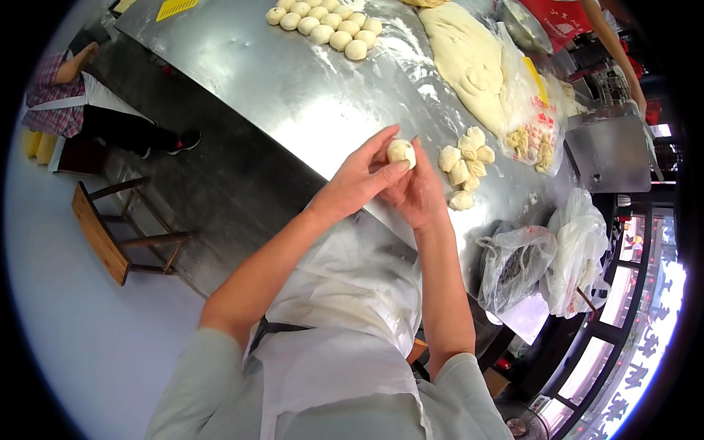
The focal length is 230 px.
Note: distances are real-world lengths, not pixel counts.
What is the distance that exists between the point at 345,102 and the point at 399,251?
0.418 meters

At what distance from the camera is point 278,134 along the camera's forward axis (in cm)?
36.2

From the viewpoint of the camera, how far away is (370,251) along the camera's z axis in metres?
0.581

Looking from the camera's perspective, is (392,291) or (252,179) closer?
(392,291)

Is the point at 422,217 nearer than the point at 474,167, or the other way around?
the point at 422,217

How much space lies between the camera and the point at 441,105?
41.8 cm

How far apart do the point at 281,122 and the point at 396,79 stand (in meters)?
0.249

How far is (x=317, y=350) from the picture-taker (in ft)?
0.838

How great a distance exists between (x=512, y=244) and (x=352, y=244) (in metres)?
0.367

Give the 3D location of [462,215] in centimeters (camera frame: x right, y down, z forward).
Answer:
(24.5, 0.3, 43.9)

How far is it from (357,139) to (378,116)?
0.208 feet

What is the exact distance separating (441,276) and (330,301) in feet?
0.709

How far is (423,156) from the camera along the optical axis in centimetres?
30.5

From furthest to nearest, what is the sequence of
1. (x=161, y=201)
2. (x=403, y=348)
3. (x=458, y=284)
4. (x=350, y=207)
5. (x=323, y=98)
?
(x=161, y=201), (x=403, y=348), (x=323, y=98), (x=458, y=284), (x=350, y=207)

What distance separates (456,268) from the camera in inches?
12.43

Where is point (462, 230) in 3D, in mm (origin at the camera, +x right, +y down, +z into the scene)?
(246, 35, 442)

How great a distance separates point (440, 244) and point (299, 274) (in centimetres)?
27.7

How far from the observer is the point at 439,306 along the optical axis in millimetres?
313

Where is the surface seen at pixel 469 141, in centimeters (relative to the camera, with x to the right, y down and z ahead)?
(25.3, -15.2, 40.4)

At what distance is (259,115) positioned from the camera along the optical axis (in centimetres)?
35.2

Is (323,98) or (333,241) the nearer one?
(323,98)

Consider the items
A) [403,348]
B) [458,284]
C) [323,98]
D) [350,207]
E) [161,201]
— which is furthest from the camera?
[161,201]

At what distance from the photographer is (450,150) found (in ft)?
1.328
